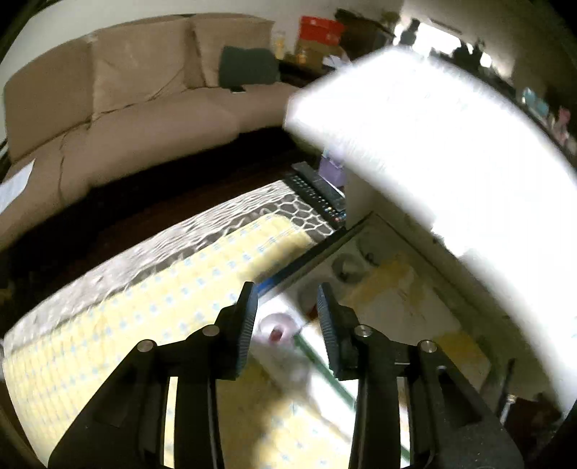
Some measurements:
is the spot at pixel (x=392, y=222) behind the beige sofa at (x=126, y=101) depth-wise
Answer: nope
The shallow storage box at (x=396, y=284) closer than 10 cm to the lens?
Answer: nope
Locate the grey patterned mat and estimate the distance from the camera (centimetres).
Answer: (x=216, y=216), 41.0 cm
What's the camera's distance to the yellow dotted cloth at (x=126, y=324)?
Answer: 24.4 cm from the camera.
